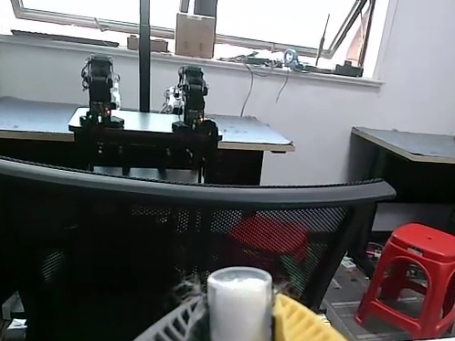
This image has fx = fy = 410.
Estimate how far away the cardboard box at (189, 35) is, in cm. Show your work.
Actual size ≈ 14.9 cm
Endpoints: (176, 34), (214, 37)
Size in the image = √((214 − 176)² + (37 − 34)²) = 38 px
Depth = focal length × actual size ÷ size in the image = 410 × 14.9 ÷ 38 = 160.8 cm
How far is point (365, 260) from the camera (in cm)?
175.9
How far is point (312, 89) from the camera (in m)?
1.845
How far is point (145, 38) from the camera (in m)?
1.171
